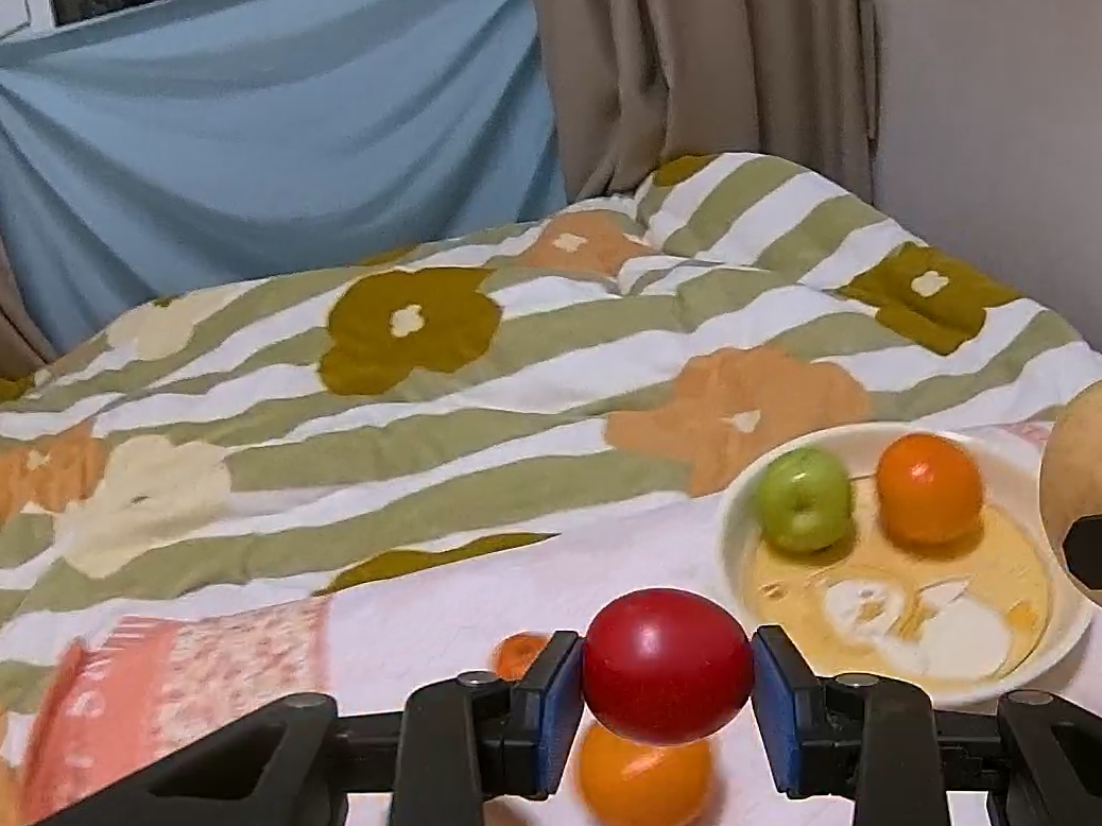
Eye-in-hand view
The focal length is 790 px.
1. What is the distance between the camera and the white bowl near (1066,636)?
Maybe 32.3 centimetres.
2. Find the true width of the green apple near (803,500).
Probably around 5.4 centimetres.
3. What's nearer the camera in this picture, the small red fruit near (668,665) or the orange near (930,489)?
That's the small red fruit.
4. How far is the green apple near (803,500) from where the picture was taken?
The depth is 40.0 centimetres.
